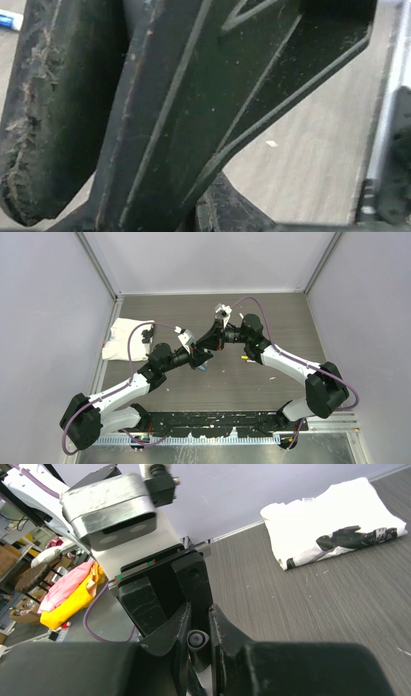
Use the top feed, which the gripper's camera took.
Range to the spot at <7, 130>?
Roughly 62 millimetres.

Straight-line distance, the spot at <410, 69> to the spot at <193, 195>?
Roughly 603 millimetres.

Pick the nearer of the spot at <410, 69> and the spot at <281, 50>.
The spot at <281, 50>.

